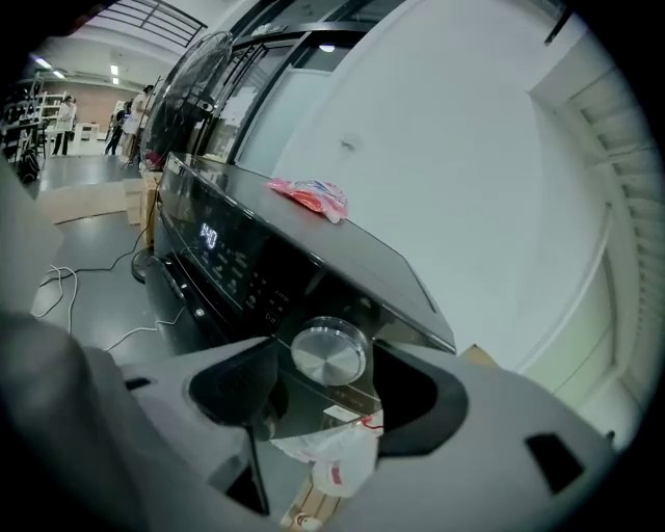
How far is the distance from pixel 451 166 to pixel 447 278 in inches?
22.92

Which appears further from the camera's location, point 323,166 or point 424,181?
point 323,166

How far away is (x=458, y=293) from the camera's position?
2.314 ft

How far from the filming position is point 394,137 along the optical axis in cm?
65.2

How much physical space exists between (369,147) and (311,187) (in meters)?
0.61

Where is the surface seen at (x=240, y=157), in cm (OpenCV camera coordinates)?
(-91.7, -116.1, 138.0)

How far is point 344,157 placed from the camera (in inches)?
30.54

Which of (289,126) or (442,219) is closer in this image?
(442,219)

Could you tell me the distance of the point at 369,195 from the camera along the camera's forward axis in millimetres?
778

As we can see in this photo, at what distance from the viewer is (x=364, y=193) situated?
0.79 m

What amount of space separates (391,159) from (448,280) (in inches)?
27.74

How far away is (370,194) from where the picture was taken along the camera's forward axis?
2.544 feet

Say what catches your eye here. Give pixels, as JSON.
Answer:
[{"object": "dial", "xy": [329, 354]}]

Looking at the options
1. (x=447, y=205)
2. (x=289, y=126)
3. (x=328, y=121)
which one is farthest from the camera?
(x=289, y=126)

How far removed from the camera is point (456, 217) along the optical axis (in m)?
0.64

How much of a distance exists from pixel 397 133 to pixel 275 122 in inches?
48.22

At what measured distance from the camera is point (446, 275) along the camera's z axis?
71.6 cm

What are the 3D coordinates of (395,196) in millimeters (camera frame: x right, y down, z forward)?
(358, -349, 731)
